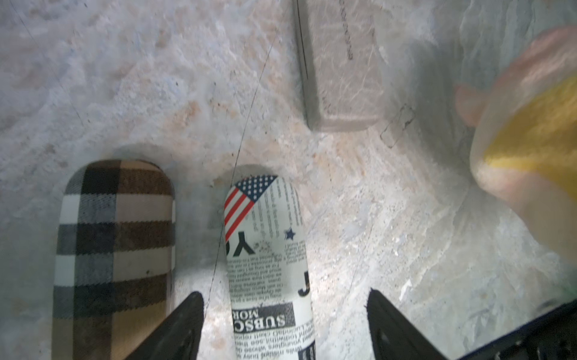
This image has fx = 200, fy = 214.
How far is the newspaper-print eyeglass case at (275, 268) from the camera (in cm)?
14.8
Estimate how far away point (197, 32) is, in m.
0.184
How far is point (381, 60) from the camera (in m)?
0.226
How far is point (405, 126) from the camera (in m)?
0.223
